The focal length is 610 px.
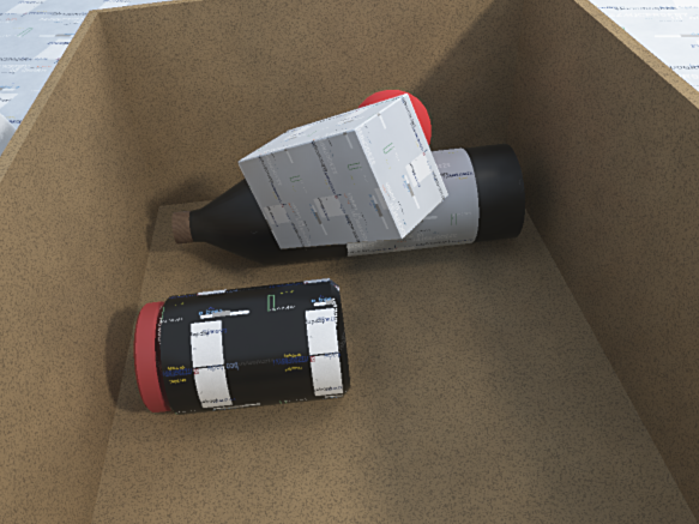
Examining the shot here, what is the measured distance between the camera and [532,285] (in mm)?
545

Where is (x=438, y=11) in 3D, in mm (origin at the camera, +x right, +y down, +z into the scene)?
(80, -228, 549)

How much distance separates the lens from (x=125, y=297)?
0.516m

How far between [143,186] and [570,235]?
1.328ft

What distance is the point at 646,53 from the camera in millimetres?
386

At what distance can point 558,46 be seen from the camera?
19.49 inches

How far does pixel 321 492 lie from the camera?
1.368 feet

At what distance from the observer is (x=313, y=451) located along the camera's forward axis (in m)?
0.439

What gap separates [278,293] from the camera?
43.3 centimetres

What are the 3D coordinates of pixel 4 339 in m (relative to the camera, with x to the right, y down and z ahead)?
(-0.183, 0.041, 0.314)

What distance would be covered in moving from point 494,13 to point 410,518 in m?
0.430

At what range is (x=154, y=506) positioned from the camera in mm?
413

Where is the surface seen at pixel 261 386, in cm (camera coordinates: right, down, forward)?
(-6.0, 8.5, 41.8)

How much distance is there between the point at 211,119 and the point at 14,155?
272mm

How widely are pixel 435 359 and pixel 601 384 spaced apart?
120 mm

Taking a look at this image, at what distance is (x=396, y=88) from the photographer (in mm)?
596
